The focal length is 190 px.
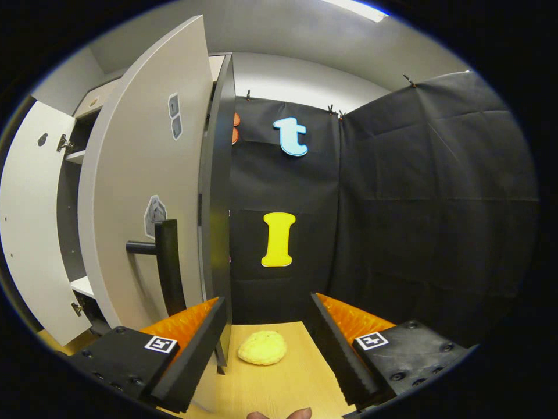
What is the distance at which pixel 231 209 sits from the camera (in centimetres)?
88.8

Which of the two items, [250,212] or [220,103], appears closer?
[220,103]

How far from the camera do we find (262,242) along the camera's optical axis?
0.919 m

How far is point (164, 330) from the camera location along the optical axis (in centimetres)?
7.0

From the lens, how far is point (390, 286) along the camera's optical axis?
63.8 cm

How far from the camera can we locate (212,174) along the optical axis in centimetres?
30.3

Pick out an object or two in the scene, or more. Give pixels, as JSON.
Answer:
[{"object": "desk", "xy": [291, 390]}]

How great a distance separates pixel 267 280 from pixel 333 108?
1376 mm

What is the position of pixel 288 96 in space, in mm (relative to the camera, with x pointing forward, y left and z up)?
(1106, -88, 920)

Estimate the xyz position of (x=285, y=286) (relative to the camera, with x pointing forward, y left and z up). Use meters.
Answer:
(0.937, -0.040, -0.472)

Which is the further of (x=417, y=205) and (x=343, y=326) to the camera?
(x=417, y=205)

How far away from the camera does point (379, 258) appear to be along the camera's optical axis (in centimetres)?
72.8

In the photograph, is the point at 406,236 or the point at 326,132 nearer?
the point at 406,236

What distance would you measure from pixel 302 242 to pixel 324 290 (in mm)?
370

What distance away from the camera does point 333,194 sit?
3.341ft

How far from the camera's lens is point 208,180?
0.954ft

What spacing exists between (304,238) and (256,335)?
59.9cm

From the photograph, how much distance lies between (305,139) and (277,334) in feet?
3.568
